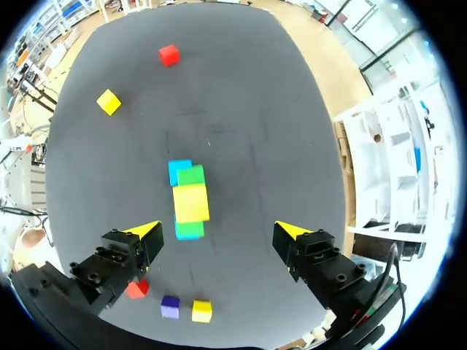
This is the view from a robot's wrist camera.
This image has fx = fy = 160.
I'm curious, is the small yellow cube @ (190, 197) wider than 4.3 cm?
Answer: Nope.
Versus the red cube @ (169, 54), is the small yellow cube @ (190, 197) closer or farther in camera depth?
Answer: closer
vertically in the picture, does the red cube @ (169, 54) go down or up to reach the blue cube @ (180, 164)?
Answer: down
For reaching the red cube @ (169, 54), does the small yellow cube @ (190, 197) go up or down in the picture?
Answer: up
